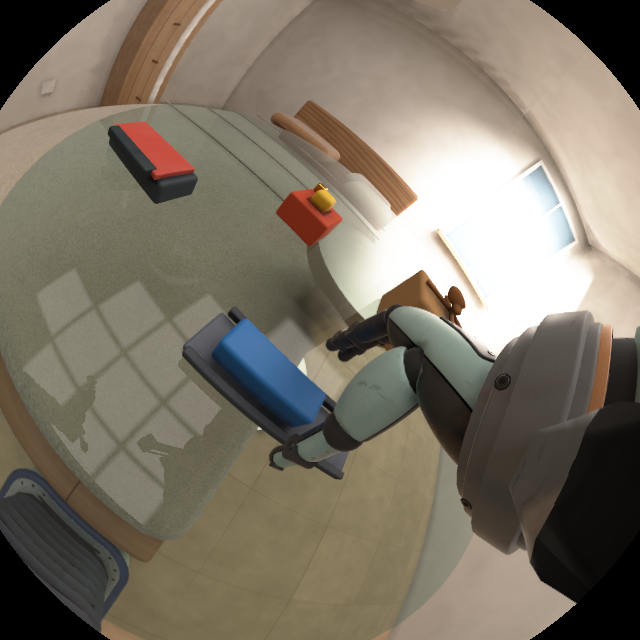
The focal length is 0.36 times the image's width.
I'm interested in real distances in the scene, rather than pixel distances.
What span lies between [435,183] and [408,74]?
1.396 meters

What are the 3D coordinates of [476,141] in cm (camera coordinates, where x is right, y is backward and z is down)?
(169.0, -154.2, -192.7)

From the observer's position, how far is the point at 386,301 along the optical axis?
0.375 m

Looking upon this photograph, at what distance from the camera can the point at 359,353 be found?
18.0 cm

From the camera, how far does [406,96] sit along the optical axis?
1.540 metres

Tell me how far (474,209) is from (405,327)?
280.7 centimetres

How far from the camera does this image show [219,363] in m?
0.159

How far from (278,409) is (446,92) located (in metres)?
3.106

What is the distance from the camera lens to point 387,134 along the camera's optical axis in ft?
6.252

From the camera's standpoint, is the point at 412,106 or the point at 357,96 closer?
the point at 412,106

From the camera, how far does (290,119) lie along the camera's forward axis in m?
1.449

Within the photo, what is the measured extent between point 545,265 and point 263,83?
434.7 centimetres

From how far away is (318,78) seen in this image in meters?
1.679

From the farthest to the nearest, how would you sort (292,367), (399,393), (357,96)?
(357,96), (292,367), (399,393)

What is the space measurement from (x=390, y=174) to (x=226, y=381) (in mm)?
2337

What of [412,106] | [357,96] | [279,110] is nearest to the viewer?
[412,106]

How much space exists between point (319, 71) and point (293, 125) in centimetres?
138.2

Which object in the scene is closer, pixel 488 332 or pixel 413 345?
pixel 413 345

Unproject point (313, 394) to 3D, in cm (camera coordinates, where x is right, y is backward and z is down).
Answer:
(-0.5, -17.0, 5.7)

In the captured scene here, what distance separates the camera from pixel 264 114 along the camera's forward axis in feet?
7.054

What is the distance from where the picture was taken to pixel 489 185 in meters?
1.760

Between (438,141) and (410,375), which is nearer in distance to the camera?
(410,375)

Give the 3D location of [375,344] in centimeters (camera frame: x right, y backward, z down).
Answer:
(4.1, -16.7, 1.8)
